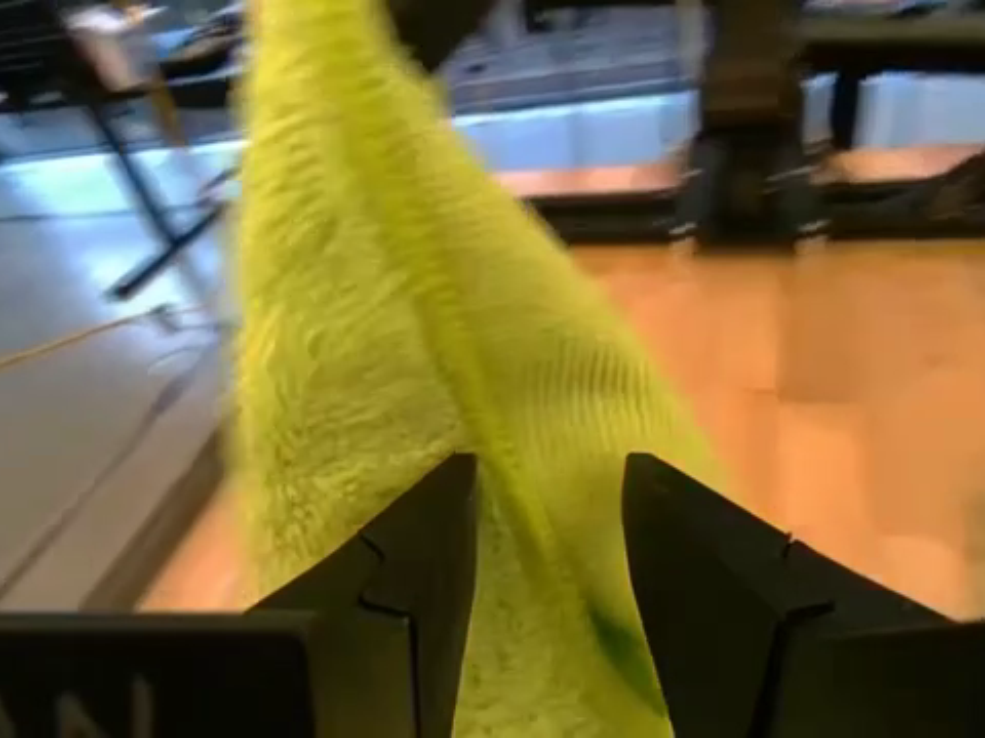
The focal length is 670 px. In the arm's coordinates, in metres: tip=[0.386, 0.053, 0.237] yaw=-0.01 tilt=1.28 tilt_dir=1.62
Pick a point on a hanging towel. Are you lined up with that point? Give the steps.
Hanging towel: at (386, 326)
Where the gripper would land if it went straight down: (559, 515)
Gap right in the picture ≈ -0.022 m
Gap up in the picture ≈ 0.013 m
Picture right, in the arm's axes = (cos(yaw), sin(yaw)) = (cos(-0.01), sin(-0.01)) = (1.000, -0.010)
Picture up, in the arm's axes = (-sin(yaw), cos(yaw)) = (0.010, 1.000)
Move = gap right · picture right + gap up · picture up = -0.022 · (1.000, -0.010) + 0.013 · (0.010, 1.000) = (-0.022, 0.013) m
Goal = tip + move = (0.386, 0.053) + (-0.022, 0.013) = (0.364, 0.066) m
Distance to move = √((-0.022)² + 0.013²) = 0.026 m
Lined up (within 0.02 m)? 0.026 ≥ 0.02, so no
